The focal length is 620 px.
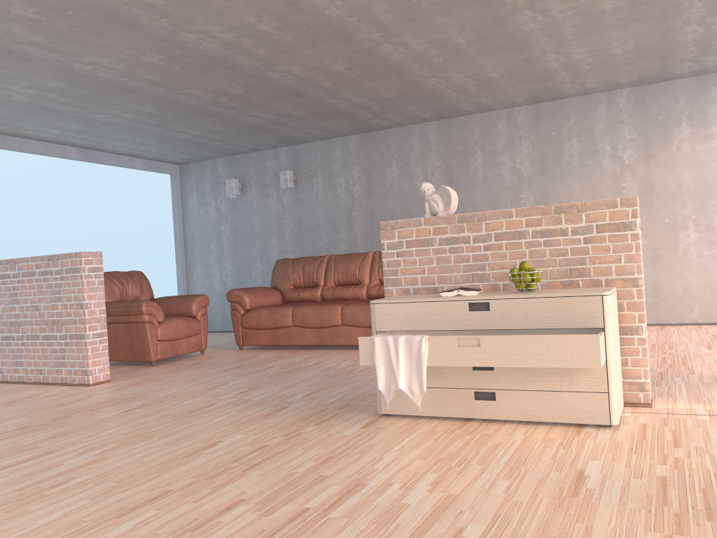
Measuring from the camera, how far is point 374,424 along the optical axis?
10.2ft

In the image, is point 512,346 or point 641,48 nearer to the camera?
point 512,346

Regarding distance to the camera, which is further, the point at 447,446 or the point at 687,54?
the point at 687,54

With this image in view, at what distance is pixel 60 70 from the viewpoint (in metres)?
4.82

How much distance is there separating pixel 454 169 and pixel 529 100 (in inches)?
44.9

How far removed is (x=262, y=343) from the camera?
6439 mm

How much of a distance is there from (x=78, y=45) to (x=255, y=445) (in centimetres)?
316

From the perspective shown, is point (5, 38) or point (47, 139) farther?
point (47, 139)

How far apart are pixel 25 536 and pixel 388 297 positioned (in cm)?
208

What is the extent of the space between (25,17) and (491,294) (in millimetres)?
3289

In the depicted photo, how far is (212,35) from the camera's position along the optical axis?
4321mm

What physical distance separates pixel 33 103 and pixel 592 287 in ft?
16.6

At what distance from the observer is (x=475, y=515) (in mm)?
1925

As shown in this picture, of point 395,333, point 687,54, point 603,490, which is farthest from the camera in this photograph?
point 687,54

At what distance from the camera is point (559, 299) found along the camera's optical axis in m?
2.84

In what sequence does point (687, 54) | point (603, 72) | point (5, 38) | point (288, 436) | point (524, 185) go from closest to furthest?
point (288, 436), point (5, 38), point (687, 54), point (603, 72), point (524, 185)

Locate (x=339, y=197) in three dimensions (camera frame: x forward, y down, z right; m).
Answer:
(7.96, -0.92, -0.25)

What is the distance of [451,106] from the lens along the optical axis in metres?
6.74

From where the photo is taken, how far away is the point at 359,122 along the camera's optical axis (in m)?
7.21

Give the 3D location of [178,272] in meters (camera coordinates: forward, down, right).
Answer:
(9.06, 0.05, -2.62)

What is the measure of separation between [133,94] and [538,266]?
13.2ft

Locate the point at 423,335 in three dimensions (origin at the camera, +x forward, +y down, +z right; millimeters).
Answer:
(2910, 313, 304)

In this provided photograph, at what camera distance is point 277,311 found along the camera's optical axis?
634 cm
